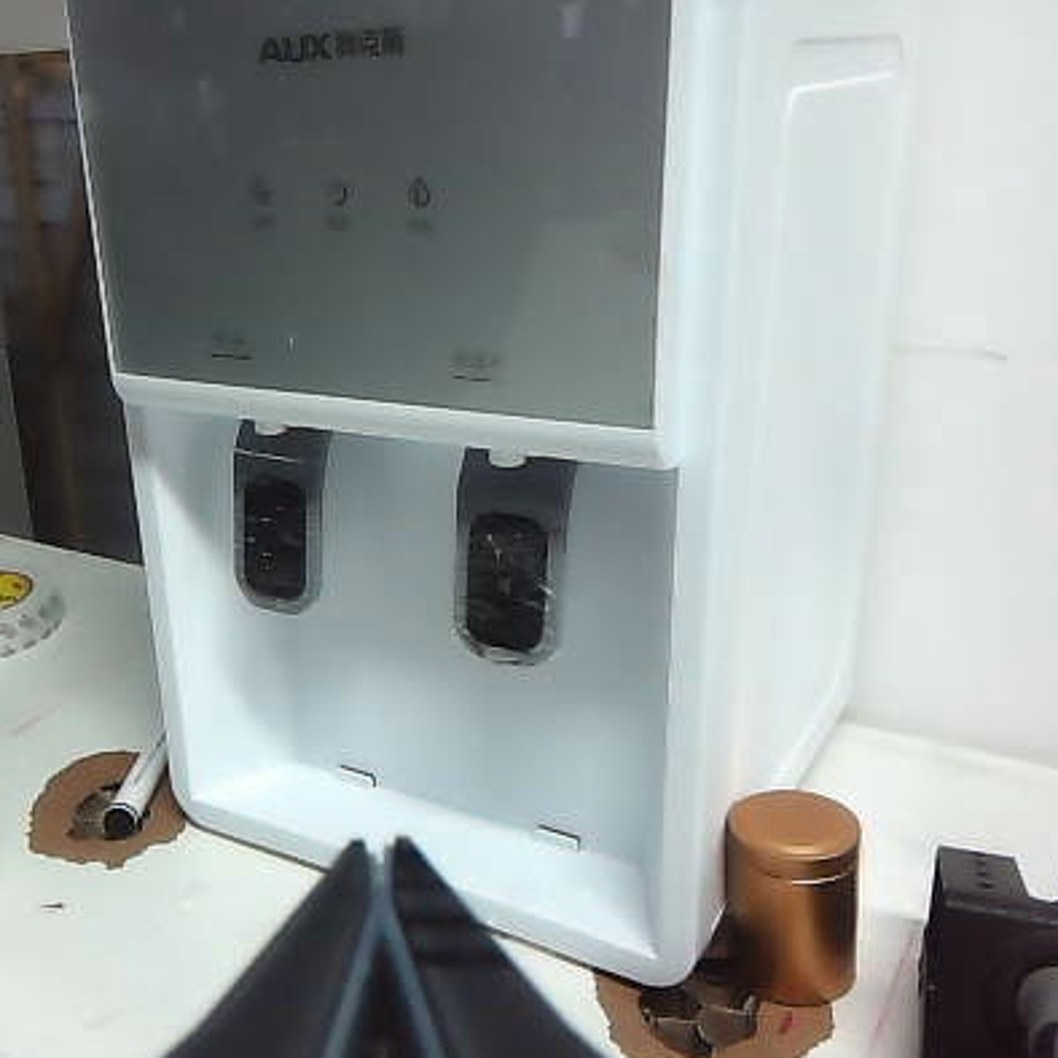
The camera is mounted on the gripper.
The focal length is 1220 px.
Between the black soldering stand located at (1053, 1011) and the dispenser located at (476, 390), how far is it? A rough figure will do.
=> Approximately 24 centimetres
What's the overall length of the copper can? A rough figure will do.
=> Approximately 8 centimetres
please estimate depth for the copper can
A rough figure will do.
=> Approximately 44 centimetres
